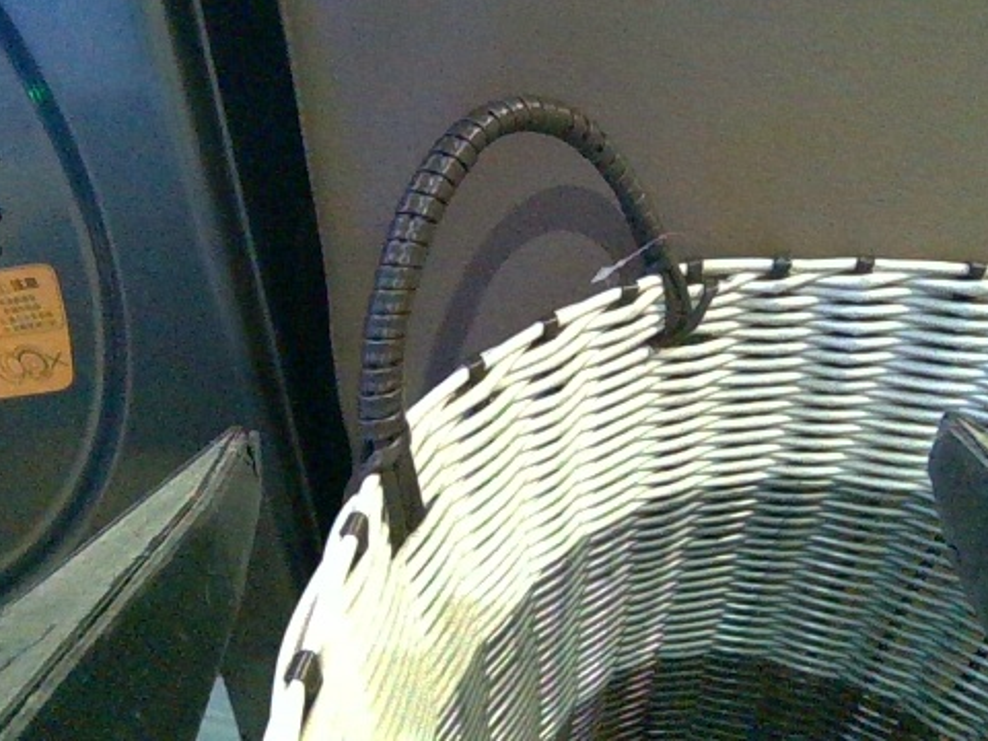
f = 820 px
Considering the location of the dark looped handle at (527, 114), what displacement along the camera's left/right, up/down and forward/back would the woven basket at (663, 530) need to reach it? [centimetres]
Left 6.4 cm / up 16.5 cm / back 12.1 cm.
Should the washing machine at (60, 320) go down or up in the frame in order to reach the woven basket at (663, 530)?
Down.
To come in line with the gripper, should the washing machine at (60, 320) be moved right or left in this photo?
Right.
